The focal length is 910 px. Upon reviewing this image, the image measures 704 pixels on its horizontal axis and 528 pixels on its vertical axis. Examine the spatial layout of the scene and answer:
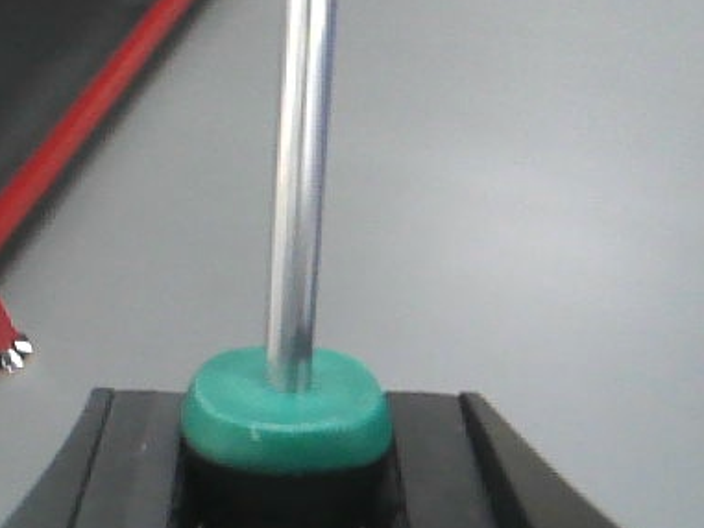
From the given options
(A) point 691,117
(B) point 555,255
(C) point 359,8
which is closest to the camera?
(B) point 555,255

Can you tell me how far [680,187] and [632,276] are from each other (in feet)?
0.781

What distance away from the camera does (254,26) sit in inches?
78.81

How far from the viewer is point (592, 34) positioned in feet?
6.513

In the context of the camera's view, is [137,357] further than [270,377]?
Yes

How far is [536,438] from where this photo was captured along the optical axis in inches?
54.25

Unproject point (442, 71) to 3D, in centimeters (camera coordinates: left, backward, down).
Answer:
(-19.0, -191.2, -40.5)

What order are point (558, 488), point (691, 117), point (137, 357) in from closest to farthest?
point (558, 488) < point (137, 357) < point (691, 117)

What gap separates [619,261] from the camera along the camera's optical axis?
1.588 meters

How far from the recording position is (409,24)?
201.5cm

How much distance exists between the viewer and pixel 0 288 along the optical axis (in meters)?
1.528

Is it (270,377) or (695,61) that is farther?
(695,61)

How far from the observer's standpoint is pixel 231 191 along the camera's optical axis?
168.4cm

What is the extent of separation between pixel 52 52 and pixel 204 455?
2.004 m

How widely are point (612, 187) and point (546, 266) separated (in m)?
0.234

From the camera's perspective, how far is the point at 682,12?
6.677 feet

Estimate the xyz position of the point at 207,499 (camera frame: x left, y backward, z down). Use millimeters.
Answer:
(16, -105, 27)

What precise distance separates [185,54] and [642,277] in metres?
1.035

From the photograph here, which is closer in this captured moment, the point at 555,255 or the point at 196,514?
the point at 196,514

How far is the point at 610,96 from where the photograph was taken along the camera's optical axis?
6.079 feet

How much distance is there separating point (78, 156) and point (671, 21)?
1288mm

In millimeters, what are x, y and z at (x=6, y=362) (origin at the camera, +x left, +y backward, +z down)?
(537, -1405, 154)

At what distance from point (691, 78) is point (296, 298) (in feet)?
6.416
